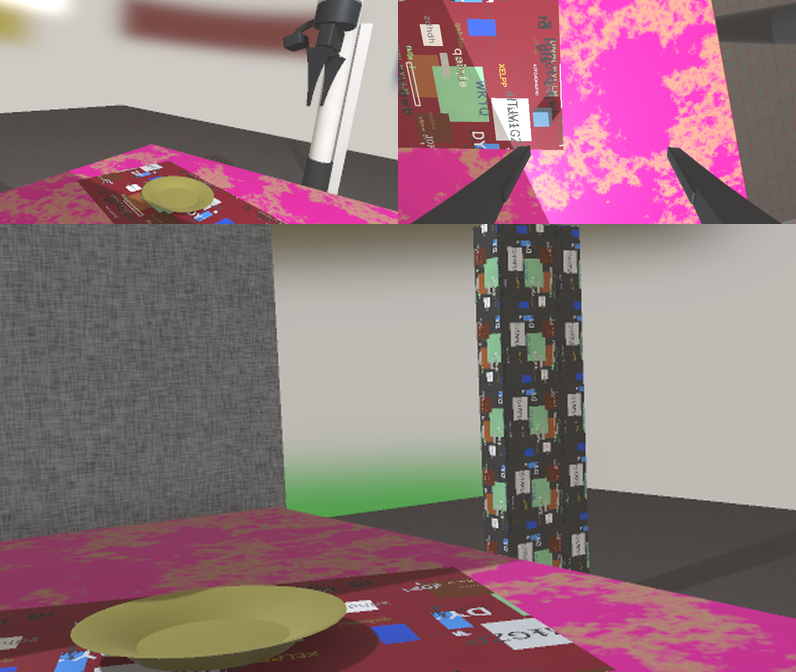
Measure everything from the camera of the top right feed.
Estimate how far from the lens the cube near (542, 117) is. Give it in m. 0.342
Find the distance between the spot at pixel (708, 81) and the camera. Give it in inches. 13.7
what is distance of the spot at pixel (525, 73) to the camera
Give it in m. 0.347
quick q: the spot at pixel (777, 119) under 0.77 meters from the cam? no
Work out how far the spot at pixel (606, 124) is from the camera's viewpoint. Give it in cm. 36.8
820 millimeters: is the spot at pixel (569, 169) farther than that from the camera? no
